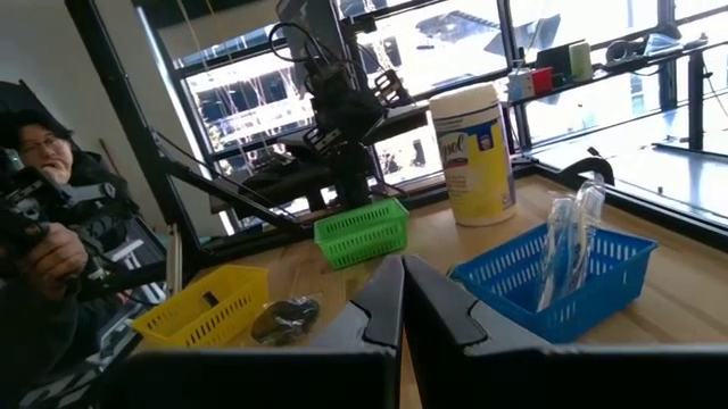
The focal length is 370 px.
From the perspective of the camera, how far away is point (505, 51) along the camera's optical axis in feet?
11.122

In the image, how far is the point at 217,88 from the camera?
3.280m

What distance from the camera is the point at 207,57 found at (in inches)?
125.54

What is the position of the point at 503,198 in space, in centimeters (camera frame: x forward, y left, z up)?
(57.4, -20.5, 0.9)

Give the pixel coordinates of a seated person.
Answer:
(46, 261)

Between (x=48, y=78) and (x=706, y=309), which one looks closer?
(x=706, y=309)

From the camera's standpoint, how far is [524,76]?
2.137 metres

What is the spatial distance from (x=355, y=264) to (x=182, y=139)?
10.297 ft

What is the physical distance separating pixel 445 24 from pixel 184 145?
2563 millimetres

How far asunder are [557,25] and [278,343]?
387.5cm

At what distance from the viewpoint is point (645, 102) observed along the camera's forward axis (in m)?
3.363

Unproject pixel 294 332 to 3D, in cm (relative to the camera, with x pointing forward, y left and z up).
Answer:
(43.2, 9.1, -15.1)

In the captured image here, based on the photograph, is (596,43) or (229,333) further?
(596,43)

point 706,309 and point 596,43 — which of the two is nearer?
point 706,309

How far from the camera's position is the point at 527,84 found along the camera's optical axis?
2.166 meters

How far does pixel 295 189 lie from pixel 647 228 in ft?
2.703

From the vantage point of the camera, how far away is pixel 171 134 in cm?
315.6

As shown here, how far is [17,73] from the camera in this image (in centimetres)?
254.5
